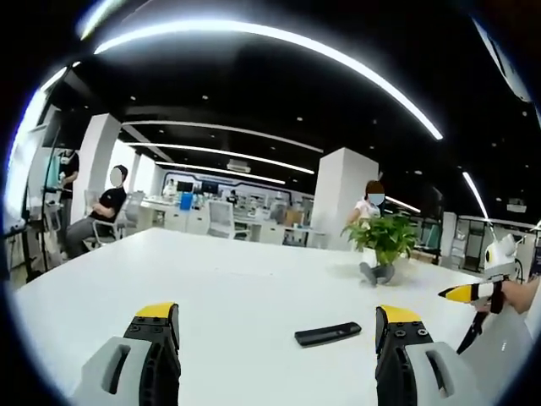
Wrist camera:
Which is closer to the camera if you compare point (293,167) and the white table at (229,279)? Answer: the white table at (229,279)
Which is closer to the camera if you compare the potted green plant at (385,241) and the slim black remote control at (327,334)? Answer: the slim black remote control
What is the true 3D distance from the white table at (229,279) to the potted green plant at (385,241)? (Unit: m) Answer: Close to 0.638 m.
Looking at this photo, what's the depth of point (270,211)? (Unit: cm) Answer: Approximately 356.6 cm.
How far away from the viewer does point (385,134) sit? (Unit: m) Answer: It's 2.260 m away.
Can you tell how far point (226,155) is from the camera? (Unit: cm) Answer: Somewhere near 484.9 cm.
